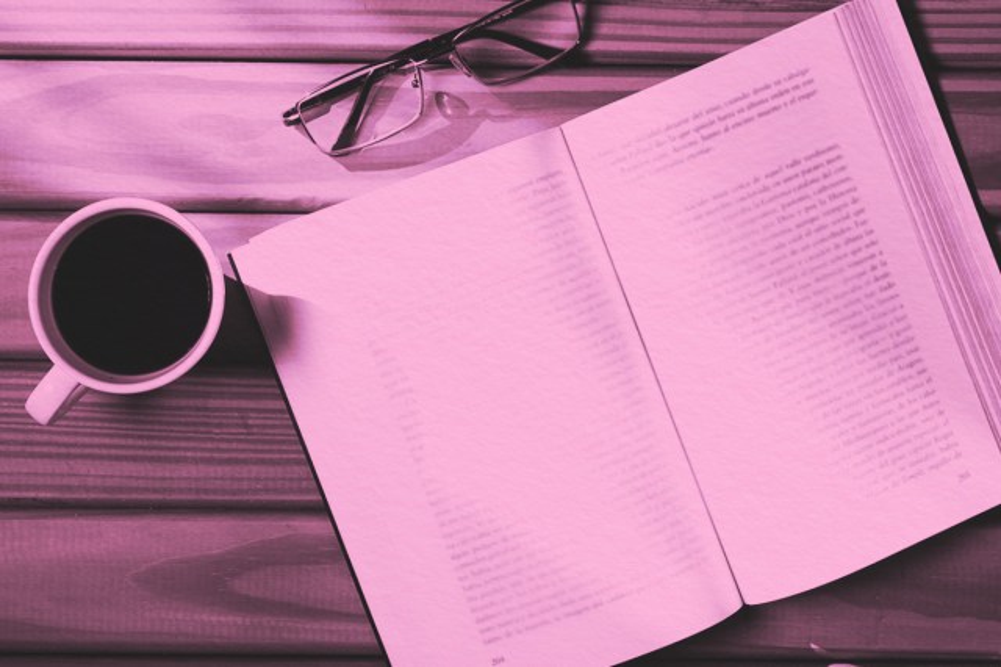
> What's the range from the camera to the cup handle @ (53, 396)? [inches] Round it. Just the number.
19
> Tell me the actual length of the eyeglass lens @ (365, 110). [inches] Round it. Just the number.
2
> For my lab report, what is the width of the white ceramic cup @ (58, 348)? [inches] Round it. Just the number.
3
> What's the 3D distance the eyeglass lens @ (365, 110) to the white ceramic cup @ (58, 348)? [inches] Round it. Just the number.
7
